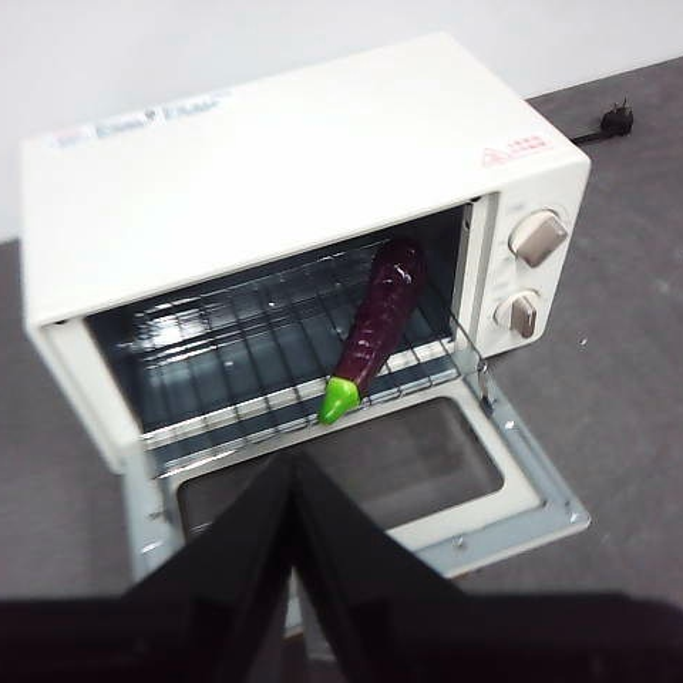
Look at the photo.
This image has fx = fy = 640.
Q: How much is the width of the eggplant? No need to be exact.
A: Around 3 cm.
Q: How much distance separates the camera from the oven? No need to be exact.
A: Around 40 cm.
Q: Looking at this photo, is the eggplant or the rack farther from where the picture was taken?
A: The rack.
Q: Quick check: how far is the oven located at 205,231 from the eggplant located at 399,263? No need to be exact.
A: Around 16 cm.
